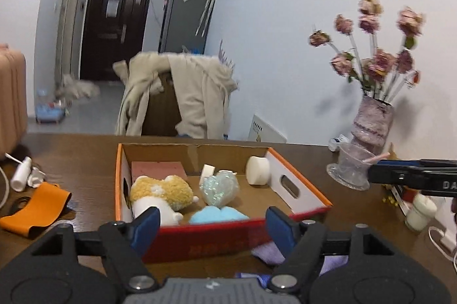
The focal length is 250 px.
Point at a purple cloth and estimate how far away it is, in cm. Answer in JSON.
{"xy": [269, 252], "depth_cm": 32.0}
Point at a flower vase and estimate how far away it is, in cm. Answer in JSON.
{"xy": [372, 126], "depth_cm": 67.2}
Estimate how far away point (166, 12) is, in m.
2.593
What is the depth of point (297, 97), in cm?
124.2
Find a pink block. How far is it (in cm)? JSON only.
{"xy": [157, 169], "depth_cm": 44.8}
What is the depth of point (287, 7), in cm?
128.3
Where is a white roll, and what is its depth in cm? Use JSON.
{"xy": [258, 170], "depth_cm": 49.2}
